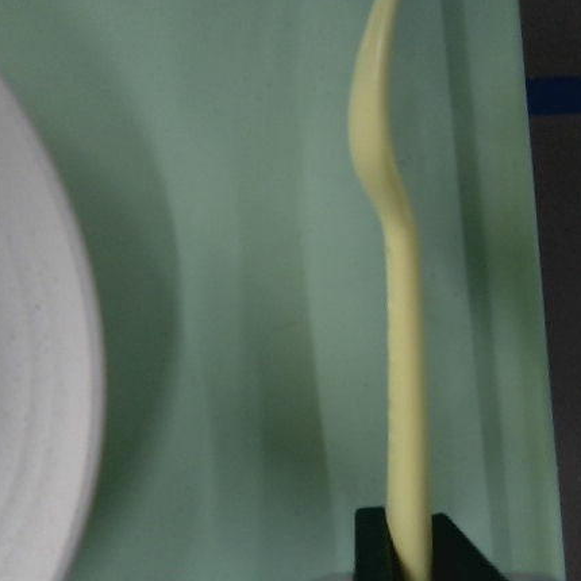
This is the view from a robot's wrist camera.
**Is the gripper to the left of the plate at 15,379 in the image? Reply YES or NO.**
NO.

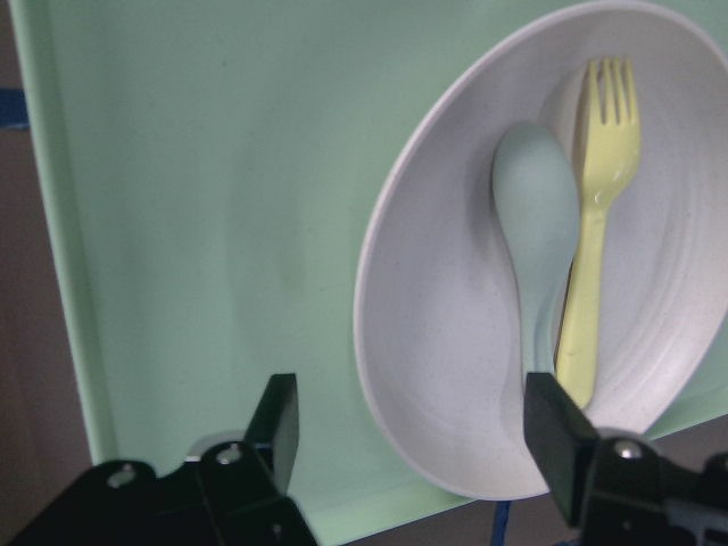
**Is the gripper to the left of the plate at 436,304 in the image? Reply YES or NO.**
YES.

